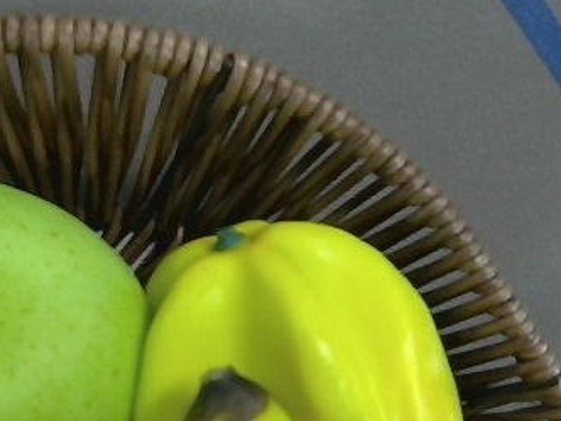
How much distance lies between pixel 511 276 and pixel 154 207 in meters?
0.105

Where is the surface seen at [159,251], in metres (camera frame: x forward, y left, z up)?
(0.187, 0.029, -0.010)

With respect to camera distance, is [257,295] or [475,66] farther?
[475,66]

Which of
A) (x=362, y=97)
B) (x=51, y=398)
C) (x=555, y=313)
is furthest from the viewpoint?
(x=555, y=313)

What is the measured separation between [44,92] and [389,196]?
75mm

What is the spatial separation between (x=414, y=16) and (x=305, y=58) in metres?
0.032

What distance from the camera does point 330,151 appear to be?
171mm

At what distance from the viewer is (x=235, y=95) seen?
158mm

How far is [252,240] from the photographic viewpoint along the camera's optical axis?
0.145 meters

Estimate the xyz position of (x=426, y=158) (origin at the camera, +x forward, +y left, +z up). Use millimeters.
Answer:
(213, -39, 14)

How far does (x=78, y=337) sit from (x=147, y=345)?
0.56 inches

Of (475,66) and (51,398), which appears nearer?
(51,398)

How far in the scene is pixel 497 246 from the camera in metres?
0.222

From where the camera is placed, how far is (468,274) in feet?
0.575

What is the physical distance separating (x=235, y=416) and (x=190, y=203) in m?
0.074

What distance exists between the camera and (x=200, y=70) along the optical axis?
0.154m

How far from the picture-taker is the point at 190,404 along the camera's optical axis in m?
0.128

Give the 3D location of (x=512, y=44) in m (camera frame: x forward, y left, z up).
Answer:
(0.218, -0.062, 0.044)

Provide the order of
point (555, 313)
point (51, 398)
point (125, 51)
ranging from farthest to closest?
1. point (555, 313)
2. point (125, 51)
3. point (51, 398)

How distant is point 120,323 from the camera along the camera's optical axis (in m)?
0.136

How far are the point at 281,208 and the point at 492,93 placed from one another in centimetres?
7.4

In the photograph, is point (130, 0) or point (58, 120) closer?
point (58, 120)

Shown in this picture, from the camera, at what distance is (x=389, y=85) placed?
20.8 centimetres
